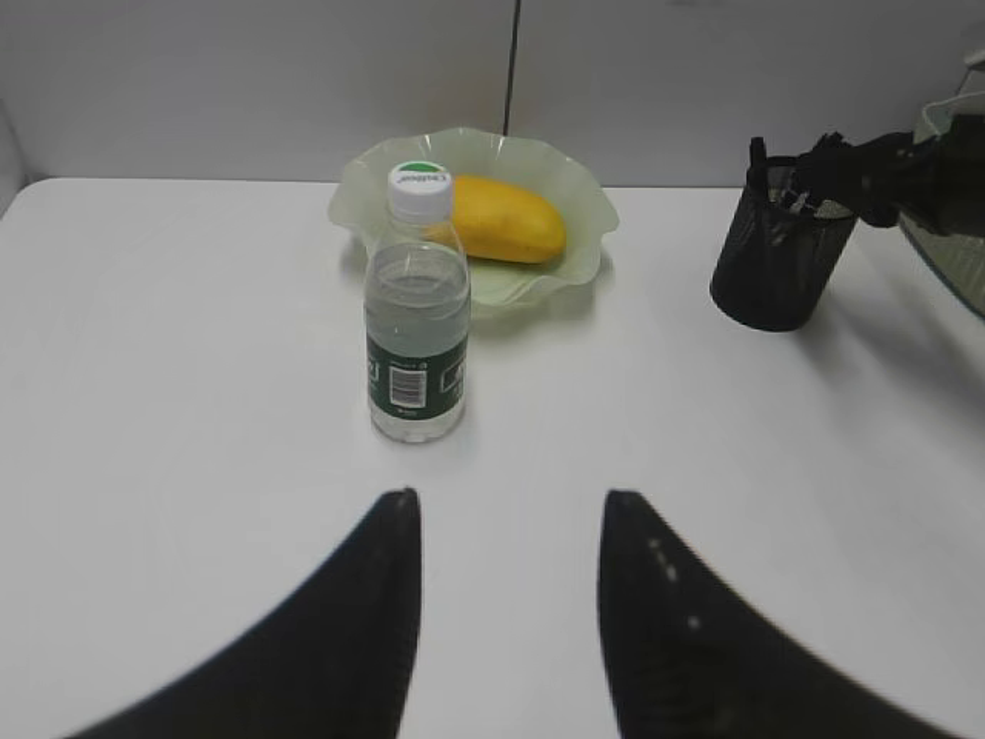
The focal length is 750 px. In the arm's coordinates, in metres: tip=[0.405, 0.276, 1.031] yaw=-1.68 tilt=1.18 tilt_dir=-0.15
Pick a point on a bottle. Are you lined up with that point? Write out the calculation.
Bottle: pixel (417, 330)
Going straight down, the gripper lands: below the picture
Error right in the picture ≈ -0.028 m
Error up in the picture ≈ 0.232 m
Picture right, in the arm's axes = (cos(yaw), sin(yaw)) = (cos(-1.68), sin(-1.68)) = (-0.109, -0.994)
Picture up, in the arm's axes = (-sin(yaw), cos(yaw)) = (0.994, -0.109)
Move = error right * picture right + error up * picture up = -0.028 * (-0.109, -0.994) + 0.232 * (0.994, -0.109) = (0.234, 0.003) m
Target = tip + move = (0.405, 0.276) + (0.234, 0.003) = (0.639, 0.279) m
Length of the move = sqrt(0.234^2 + 0.003^2) = 0.234 m
Lined up (within 0.02 m)? 0.234 >= 0.02, so no
